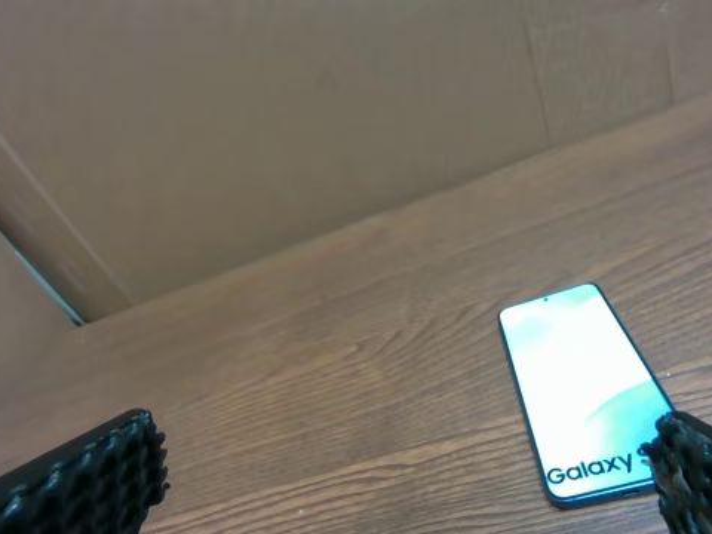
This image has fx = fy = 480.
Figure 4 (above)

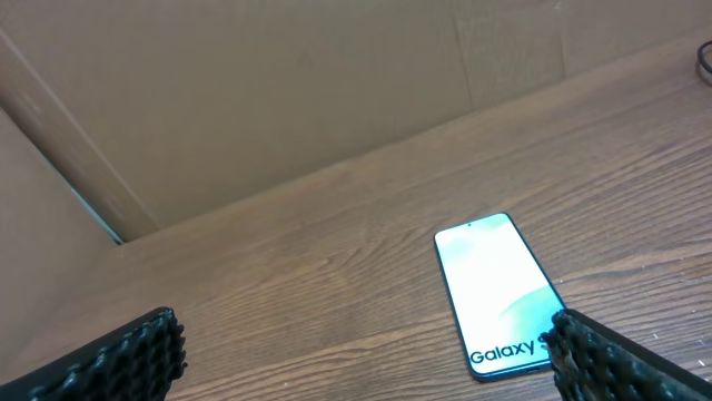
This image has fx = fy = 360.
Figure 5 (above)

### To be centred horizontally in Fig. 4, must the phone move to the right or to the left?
left

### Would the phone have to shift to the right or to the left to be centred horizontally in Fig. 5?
left

